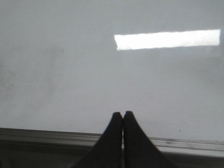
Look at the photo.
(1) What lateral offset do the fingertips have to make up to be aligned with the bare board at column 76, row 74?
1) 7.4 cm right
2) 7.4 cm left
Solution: 2) 7.4 cm left
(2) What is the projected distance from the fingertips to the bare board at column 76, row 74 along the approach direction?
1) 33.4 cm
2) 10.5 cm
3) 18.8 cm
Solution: 3) 18.8 cm
